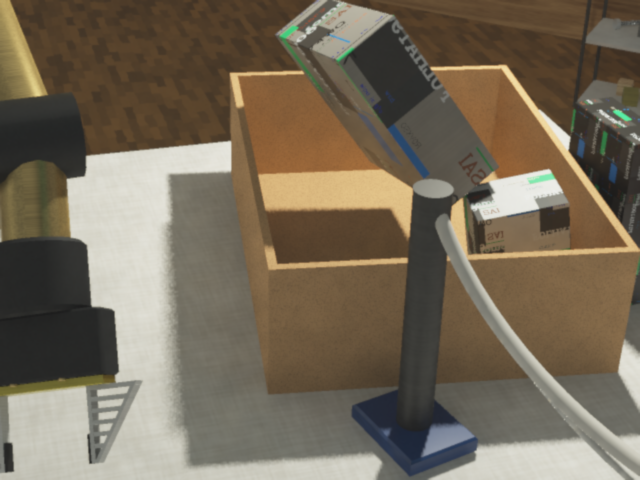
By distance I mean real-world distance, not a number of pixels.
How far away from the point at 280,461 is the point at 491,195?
29.7cm

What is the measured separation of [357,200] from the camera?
1286mm

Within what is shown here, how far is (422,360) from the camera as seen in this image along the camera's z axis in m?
0.900

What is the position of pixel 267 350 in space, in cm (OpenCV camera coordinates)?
(-4.2, 8.9, 97.8)

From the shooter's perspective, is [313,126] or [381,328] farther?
[313,126]

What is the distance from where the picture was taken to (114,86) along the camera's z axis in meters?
3.332

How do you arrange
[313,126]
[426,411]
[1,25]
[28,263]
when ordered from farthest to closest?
[313,126]
[426,411]
[1,25]
[28,263]

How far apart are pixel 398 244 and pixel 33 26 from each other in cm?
277.2

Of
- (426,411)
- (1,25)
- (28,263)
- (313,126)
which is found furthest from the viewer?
(313,126)

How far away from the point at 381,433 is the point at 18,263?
12.71 inches

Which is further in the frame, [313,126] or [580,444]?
[313,126]

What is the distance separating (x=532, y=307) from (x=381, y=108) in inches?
8.05

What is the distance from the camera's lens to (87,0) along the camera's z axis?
3945 mm

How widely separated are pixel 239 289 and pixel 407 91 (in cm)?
26.0

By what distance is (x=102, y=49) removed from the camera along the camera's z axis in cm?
357.0

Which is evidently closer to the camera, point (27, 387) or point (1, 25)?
point (27, 387)

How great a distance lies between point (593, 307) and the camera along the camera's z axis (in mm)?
995

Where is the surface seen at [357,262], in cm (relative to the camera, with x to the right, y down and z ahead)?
(2.9, 1.8, 94.6)

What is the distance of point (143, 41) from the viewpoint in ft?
11.930

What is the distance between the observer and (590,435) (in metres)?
0.747

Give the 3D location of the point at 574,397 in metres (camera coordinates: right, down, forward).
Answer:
(0.210, 0.130, 1.001)

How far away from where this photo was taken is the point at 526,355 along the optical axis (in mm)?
792

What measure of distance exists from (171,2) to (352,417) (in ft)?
10.372
